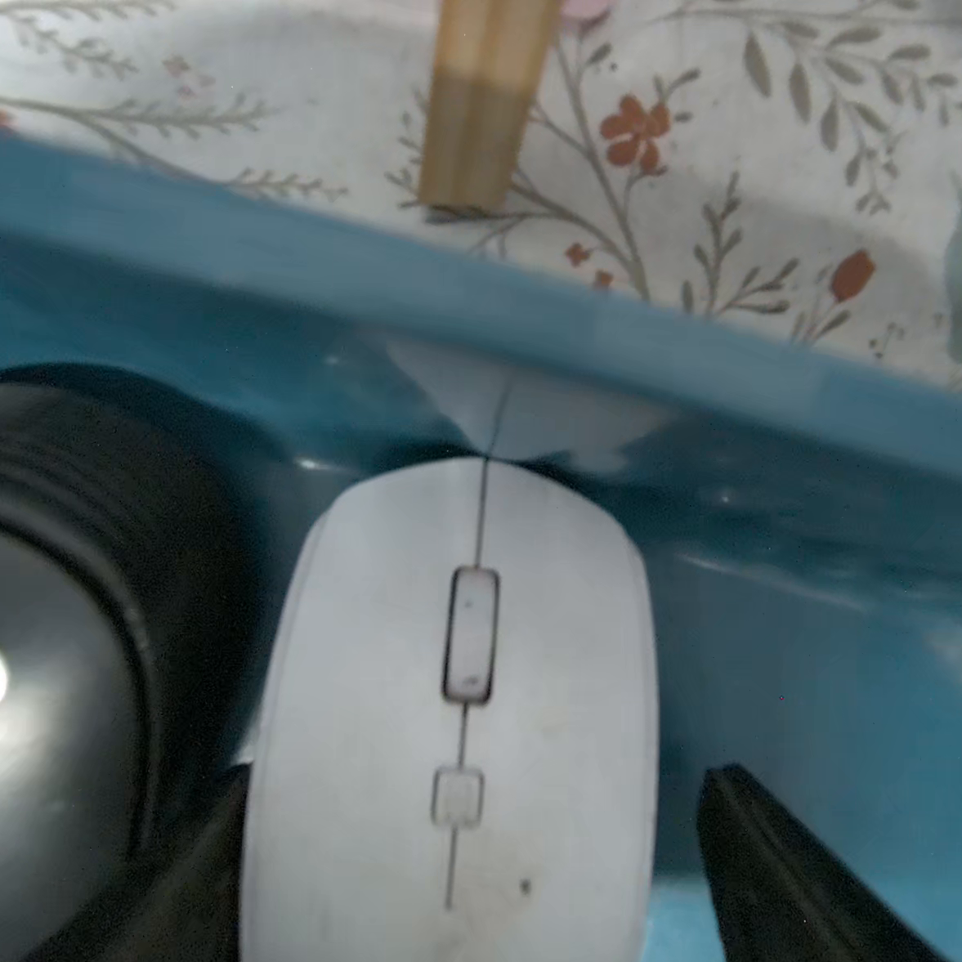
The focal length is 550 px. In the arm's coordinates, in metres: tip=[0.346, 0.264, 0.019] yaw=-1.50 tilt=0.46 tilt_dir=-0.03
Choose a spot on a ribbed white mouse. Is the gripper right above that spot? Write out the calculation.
Ribbed white mouse: at (454, 778)
Spot straight below the gripper: (496, 793)
Gap right in the image ~ -0.006 m
Gap up in the image ~ 0.014 m
Image right, in the arm's axes = (cos(yaw), sin(yaw)) = (cos(-1.50), sin(-1.50)) = (0.071, -0.997)
Image up, in the arm's axes = (-sin(yaw), cos(yaw)) = (0.997, 0.071)
Move = gap right * image right + gap up * image up = -0.006 * (0.071, -0.997) + 0.014 * (0.997, 0.071) = (0.014, 0.007) m
Goal = tip + move = (0.346, 0.264) + (0.014, 0.007) = (0.360, 0.271) m
Distance to move = sqrt(0.014**2 + 0.007**2) = 0.016 m
Lined up (within 0.02 m)? 0.016 < 0.02, so yes
